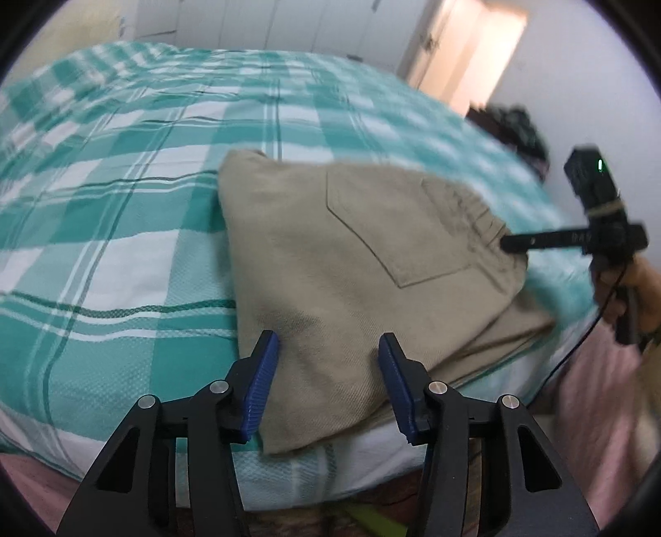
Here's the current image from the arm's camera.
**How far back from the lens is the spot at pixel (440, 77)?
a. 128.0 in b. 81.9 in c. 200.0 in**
b

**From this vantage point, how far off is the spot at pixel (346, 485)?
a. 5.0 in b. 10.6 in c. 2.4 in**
a

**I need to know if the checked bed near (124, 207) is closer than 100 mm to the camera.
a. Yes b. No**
b

